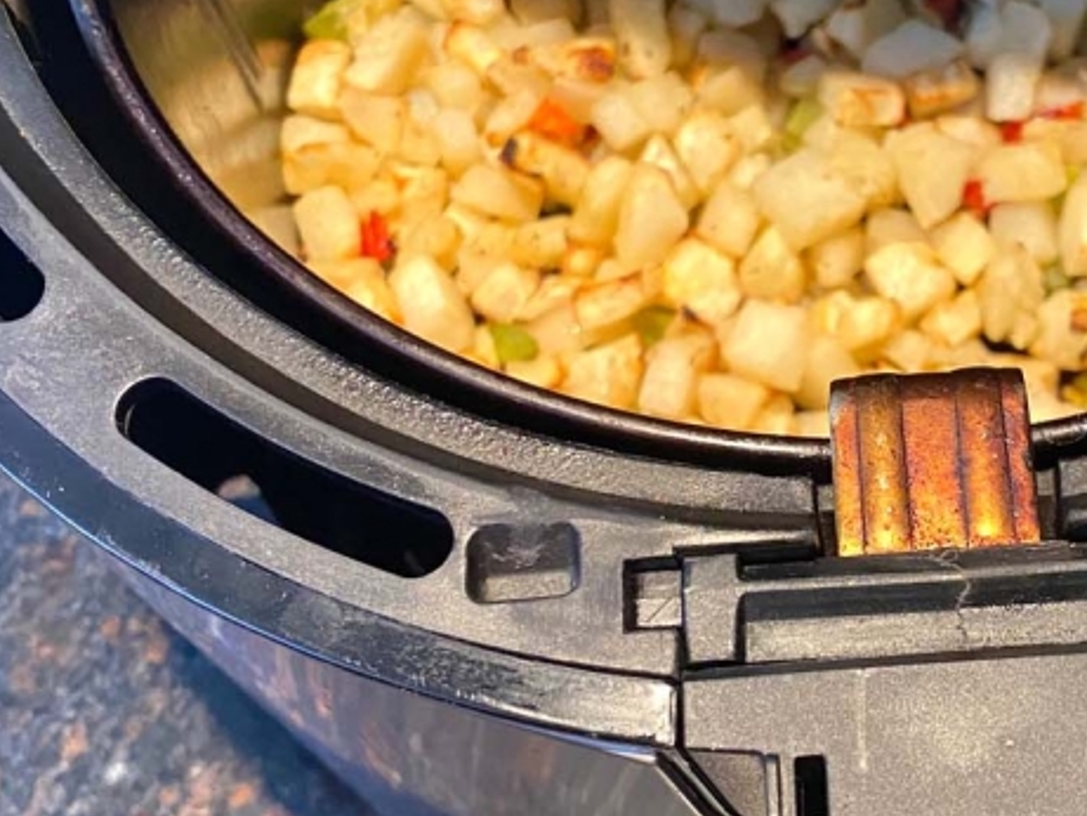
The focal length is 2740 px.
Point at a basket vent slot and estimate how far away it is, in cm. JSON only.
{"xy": [284, 482], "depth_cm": 31.1}
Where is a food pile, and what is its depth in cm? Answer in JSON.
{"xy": [878, 69], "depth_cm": 47.7}
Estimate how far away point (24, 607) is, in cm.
43.6
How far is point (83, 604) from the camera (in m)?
0.437
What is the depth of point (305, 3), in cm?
47.4
